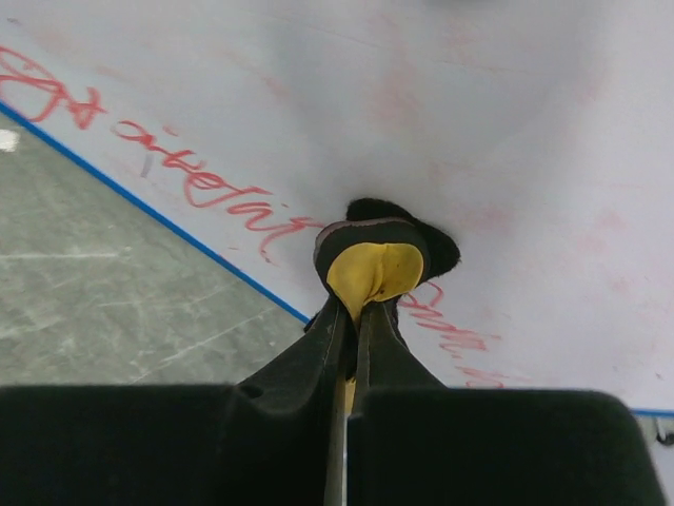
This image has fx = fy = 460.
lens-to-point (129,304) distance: 21.7 centimeters.
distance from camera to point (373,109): 10.9 centimeters.
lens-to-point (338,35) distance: 9.8 centimeters.
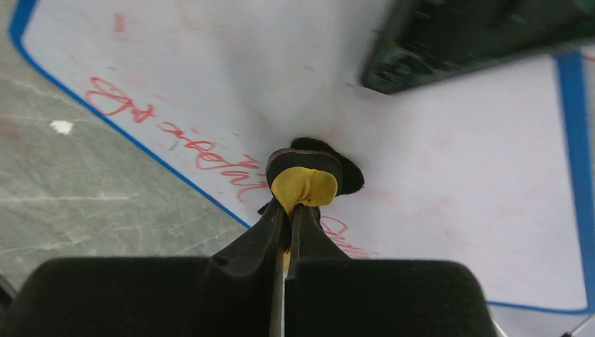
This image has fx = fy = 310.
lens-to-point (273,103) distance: 12.6 centimeters.
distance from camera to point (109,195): 20.2 centimeters.
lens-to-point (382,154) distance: 12.6 centimeters.
